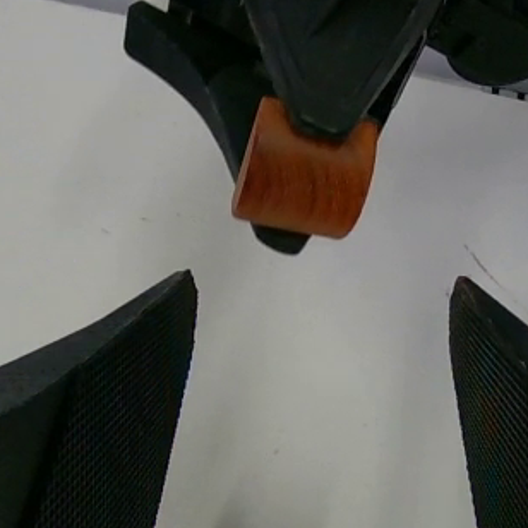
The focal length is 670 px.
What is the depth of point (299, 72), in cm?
16.4
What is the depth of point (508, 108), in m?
0.74
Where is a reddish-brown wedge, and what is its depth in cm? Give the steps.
Location: (300, 186)
Edges: (246, 156), (369, 187)
Span in pixels = √((369 − 246)² + (187 − 156)²) = 127 px
Actual span ≈ 3.1 cm
Distance = focal length × actual span ÷ span in pixels = 670 × 3.1 ÷ 127 = 16.4 cm
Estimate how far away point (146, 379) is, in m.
0.12
